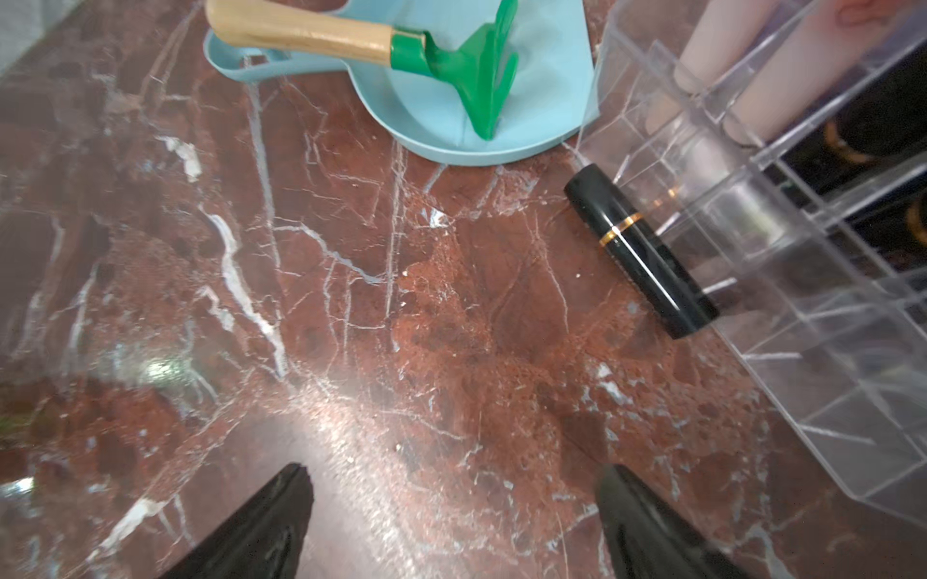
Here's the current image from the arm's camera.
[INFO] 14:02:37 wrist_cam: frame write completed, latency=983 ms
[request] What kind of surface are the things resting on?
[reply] A glossy reddish-brown marble-patterned surface
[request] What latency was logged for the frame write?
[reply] The logged latency was 983 ms.
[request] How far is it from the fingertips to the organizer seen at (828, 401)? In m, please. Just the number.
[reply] 0.152
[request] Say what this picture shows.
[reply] A gripper's view of a shiny veined surface with a small green rake on a light blue dustpan-like tray, a black tube with a gold band, and a clear compartmented organizer.
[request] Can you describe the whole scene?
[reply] Two dark, blurry gripper fingers reach in from the bottom over a polished reddish-brown surface with white veins. At the top, a small green rake with a wooden handle lies on a light blue scoop-shaped piece. On the right, a clear divided organizer holds pale pink and black tubes, and a black tube with a gold band lies beside it.
